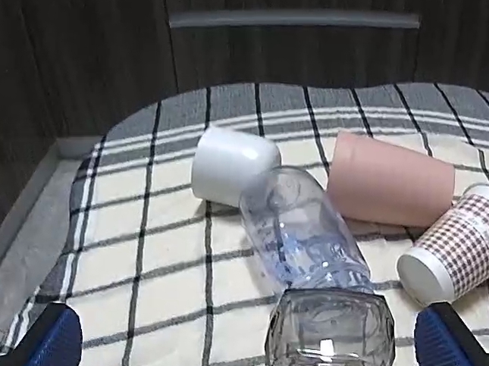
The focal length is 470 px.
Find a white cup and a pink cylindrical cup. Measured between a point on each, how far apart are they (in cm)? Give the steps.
White cup: at (230, 158), depth ≈ 39.2 cm
Pink cylindrical cup: at (377, 183), depth ≈ 36.7 cm
Gap across the image ≈ 12.1 cm
Depth gap = 39.2 − 36.7 = 2.5 cm
Total distance = √(gap across the image² + depth gap²) = √(12.1² + 2.5²) = 12.4 cm
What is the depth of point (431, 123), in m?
0.53
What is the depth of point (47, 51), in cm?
112.6
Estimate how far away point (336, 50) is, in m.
1.07
